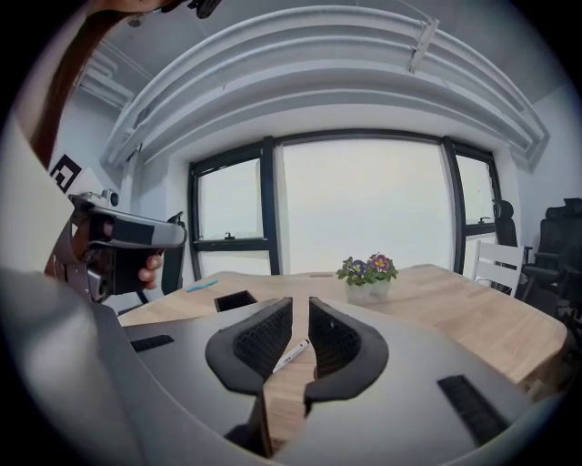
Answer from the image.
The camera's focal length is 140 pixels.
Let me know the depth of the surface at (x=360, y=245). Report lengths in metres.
1.007 m or so.
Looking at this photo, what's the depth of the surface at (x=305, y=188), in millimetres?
1065 mm.
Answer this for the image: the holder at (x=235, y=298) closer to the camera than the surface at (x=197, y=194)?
yes
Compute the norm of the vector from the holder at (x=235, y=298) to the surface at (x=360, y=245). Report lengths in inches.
That's roughly 37.4 in.
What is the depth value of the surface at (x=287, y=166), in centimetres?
Roughly 107.7 cm from the viewpoint.
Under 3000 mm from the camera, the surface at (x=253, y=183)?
yes
